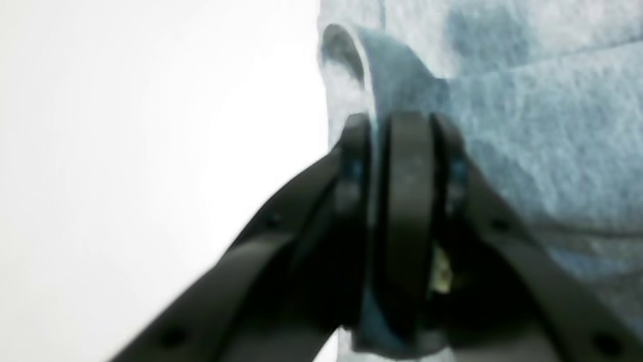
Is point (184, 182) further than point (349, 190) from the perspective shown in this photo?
Yes

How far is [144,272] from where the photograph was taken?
22.6 centimetres

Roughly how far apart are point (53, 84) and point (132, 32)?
0.163 feet

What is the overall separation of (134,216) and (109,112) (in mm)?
46

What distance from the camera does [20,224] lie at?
0.257 metres

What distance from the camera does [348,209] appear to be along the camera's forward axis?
0.094 metres

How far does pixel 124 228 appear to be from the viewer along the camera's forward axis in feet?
0.752

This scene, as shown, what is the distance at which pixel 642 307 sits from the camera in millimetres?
124

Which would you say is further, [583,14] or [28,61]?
[28,61]

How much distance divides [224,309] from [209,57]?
154 millimetres

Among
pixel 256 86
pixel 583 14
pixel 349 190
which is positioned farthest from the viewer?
pixel 256 86

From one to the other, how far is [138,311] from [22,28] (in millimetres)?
140

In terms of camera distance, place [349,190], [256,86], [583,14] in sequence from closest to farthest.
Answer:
[349,190] → [583,14] → [256,86]

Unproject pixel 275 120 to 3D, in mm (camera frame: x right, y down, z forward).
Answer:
(-16, -23, 194)

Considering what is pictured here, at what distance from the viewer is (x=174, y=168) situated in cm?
21.6

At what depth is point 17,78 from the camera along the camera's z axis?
25.4 cm

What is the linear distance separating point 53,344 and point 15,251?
47 mm

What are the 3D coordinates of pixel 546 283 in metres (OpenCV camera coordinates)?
(0.033, 0.015, 0.070)

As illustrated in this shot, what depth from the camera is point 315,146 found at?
18.7 centimetres

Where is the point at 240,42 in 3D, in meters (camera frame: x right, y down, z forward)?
(-0.030, -0.053, 0.199)

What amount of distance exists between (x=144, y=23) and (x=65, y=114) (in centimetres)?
5.7

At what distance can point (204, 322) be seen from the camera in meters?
0.068

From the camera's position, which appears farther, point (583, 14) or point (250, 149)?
point (250, 149)
